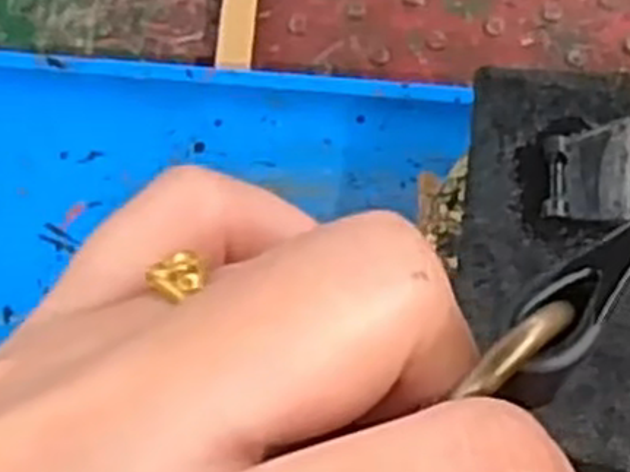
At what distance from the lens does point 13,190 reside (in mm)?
531

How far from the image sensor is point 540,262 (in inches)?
16.65

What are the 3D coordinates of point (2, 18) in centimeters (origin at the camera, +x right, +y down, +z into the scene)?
(-16.5, -11.6, 59.1)

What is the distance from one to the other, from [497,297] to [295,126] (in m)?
0.154

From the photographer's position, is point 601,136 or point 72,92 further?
point 72,92

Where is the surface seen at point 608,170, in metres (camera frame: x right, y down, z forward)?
(0.119, -0.027, 0.419)

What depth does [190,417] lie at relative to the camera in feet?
0.341

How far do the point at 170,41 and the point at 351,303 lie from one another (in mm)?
489

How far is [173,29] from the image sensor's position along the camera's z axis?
580mm

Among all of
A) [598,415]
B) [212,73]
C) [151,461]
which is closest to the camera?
[151,461]

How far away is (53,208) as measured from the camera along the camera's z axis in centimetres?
52.9

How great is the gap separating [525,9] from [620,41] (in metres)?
0.053

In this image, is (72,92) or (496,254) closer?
(496,254)

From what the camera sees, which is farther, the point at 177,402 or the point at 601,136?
the point at 601,136

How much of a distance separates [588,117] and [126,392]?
0.367m

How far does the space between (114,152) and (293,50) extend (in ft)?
0.352

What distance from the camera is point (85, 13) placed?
23.18 inches

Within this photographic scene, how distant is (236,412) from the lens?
0.343ft

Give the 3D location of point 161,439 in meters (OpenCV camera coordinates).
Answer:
(-0.015, 0.019, 0.103)

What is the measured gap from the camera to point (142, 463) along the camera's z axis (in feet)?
0.331

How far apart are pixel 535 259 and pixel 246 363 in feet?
1.089

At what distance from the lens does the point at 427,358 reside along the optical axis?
114mm

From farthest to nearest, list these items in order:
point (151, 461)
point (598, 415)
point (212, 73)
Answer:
point (212, 73) → point (598, 415) → point (151, 461)
